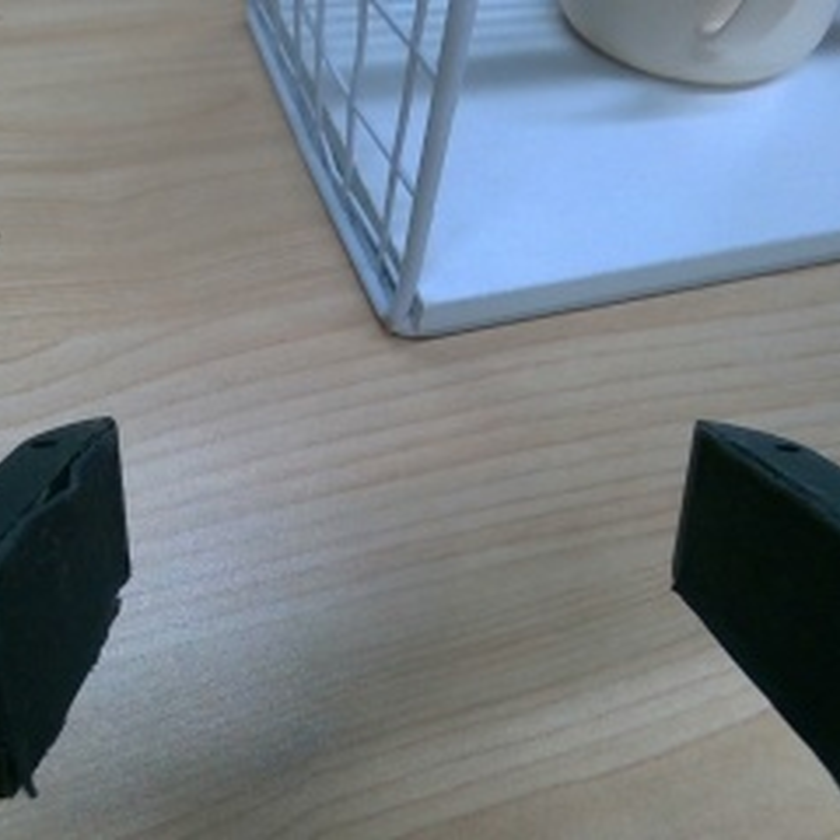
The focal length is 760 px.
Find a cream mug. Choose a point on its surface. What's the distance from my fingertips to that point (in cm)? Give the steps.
Where the fingertips would meet: at (390, 471), depth: about 11.4 cm
Cream mug: at (708, 43), depth: about 21.8 cm
Forward = object depth - fingertip depth = 21.8 - 11.4 = 10.4 cm
Right of the fingertips: about 10.1 cm
Down from the fingertips: about -11.7 cm
Total distance = sqrt(forward^2 + right^2 + down^2) = sqrt(10.4^2 + 10.1^2 + (-11.7)^2) = 18.6 cm
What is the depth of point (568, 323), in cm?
19.4
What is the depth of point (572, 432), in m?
0.174
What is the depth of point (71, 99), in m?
0.233
